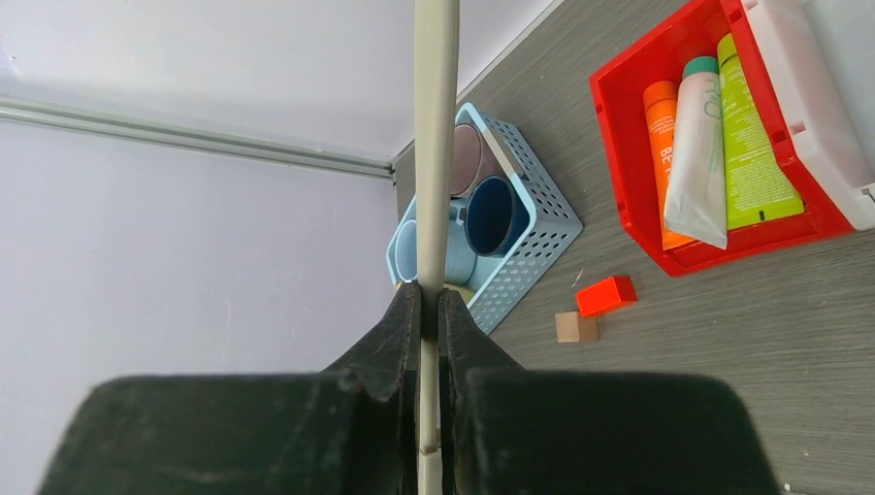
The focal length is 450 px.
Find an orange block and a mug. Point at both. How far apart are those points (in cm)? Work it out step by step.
Orange block: at (606, 296), depth ~ 42.1 cm
Mug: at (496, 216), depth ~ 52.7 cm
Difference in the image plane ~ 12.3 cm
Depth difference = 52.7 - 42.1 = 10.6 cm
Total distance = sqrt(difference in the image plane**2 + depth difference**2) = sqrt(12.3**2 + 10.6**2) = 16.2 cm
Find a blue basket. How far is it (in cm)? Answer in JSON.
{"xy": [506, 275], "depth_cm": 49.5}
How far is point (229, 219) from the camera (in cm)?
81.0
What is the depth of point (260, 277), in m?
0.81
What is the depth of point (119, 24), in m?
0.56
